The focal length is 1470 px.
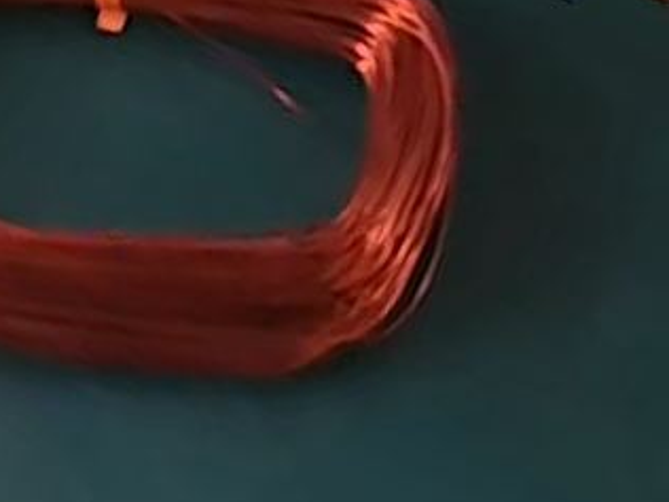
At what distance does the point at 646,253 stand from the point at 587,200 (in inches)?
0.76

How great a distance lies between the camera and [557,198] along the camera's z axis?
0.352m

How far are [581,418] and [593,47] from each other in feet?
0.329

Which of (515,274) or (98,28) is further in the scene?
(98,28)

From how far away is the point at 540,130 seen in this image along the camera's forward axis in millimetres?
361

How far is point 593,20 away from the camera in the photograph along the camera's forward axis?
1.223 ft

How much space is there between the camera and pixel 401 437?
0.323 m

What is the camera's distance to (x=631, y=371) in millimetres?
328

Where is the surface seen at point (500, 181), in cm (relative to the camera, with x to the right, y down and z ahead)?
(4.0, -1.7, 35.3)

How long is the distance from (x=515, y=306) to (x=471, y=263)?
0.047 feet

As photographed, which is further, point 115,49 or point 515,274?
point 115,49

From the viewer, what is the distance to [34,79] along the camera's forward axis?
37.8 centimetres

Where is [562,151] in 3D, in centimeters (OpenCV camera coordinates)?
(5.5, -2.4, 35.7)

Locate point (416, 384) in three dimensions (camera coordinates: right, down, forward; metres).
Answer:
(0.018, 0.030, 0.329)

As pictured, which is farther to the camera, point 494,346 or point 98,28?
point 98,28

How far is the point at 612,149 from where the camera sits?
0.357m

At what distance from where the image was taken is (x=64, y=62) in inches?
14.96

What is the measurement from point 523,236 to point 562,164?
0.023 meters

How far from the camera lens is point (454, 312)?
0.337m

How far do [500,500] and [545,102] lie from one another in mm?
104

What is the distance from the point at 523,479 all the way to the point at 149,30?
153 millimetres
